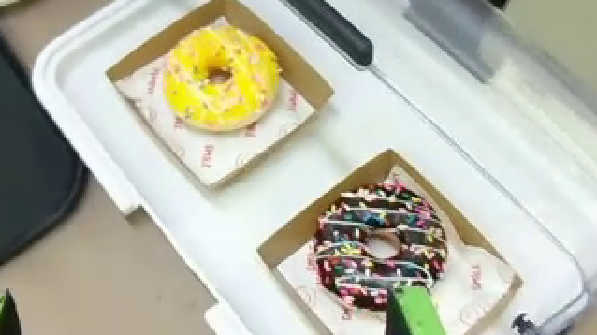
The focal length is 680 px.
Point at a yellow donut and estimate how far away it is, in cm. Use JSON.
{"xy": [221, 73], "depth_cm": 55.8}
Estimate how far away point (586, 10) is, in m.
1.622
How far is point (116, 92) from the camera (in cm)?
57.3
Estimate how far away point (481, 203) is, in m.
0.498
